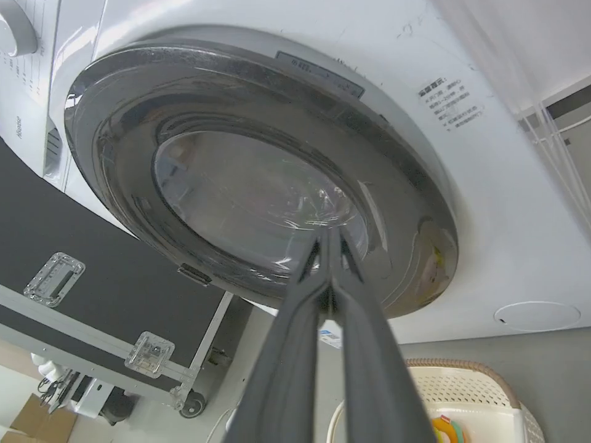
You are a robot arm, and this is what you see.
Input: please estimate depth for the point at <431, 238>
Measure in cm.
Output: 27.4
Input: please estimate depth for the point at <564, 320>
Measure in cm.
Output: 40.0
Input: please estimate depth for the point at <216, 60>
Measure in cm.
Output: 20.8
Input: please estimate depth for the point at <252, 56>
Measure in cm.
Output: 20.3
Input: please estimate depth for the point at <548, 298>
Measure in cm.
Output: 37.3
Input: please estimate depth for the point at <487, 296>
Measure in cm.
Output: 40.8
